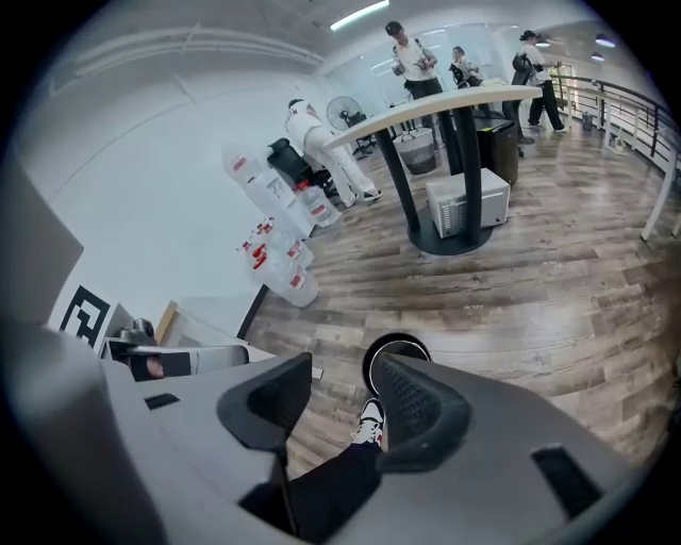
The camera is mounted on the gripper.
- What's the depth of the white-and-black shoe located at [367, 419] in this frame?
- About 1.8 ft.
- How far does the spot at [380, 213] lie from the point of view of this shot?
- About 5.0 ft.
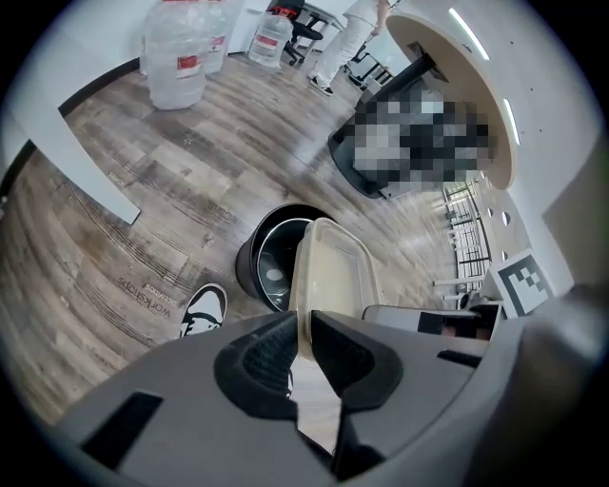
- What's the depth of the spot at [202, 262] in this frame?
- About 1.3 ft.
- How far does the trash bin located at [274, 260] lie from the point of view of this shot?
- About 1.6 ft.
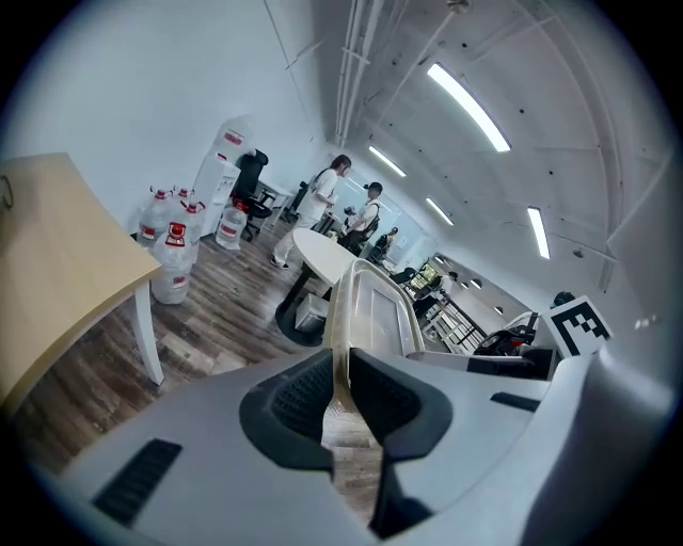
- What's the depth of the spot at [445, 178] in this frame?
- About 14.6 ft.
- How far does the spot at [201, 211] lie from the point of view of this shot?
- About 3.6 ft.
